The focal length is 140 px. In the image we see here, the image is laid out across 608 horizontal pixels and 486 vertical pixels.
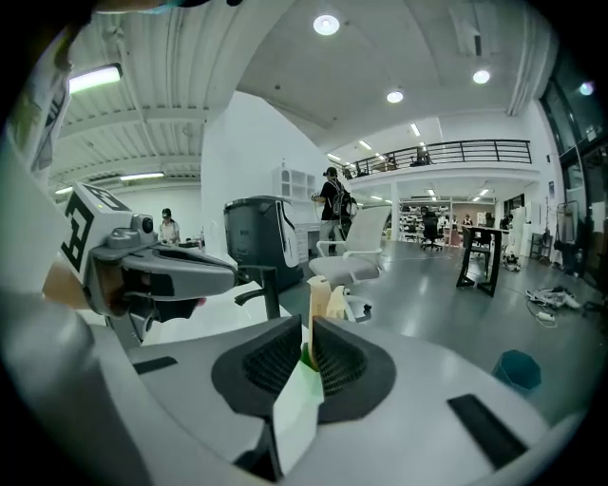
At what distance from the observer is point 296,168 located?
2.99 metres

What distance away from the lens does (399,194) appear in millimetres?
5249

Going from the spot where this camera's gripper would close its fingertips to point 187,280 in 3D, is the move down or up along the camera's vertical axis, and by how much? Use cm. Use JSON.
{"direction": "up", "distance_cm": 2.3}

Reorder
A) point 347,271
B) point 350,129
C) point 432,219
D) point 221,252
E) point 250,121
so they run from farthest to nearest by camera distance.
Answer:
1. point 350,129
2. point 432,219
3. point 250,121
4. point 221,252
5. point 347,271

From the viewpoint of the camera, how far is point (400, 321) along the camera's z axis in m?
1.03

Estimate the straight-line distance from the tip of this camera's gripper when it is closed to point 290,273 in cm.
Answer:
168.7

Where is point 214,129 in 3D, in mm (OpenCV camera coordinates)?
(-1138, -1422, 1295)

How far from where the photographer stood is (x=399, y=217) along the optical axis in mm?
4881

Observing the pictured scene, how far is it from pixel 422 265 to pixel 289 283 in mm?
2545

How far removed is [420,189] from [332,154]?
4498 millimetres

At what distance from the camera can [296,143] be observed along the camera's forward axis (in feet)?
9.70

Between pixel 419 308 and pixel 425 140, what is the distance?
24.973 ft

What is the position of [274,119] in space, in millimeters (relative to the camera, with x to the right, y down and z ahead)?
(-726, -2789, 2529)

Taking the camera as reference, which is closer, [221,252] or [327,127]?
[221,252]

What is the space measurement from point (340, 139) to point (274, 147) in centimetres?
462.9

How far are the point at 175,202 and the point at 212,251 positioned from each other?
3.84m

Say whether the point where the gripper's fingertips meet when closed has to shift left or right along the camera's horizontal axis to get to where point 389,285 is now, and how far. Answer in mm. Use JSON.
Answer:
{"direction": "right", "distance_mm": 1106}

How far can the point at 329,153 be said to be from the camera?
6.36 m

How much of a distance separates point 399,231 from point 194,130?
6.73 m

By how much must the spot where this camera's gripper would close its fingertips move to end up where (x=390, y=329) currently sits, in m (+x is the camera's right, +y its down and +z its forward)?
(0.672, 0.619, 0.839)

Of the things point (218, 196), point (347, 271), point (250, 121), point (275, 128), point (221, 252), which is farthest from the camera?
point (275, 128)

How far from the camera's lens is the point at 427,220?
350.7 cm

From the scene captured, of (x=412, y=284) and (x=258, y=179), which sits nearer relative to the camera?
(x=412, y=284)

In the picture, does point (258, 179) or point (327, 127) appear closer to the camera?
point (258, 179)

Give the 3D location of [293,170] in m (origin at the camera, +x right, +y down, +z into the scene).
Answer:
(-0.283, -1.532, 2.733)

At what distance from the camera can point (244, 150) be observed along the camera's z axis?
2.17m

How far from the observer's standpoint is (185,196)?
361.2cm
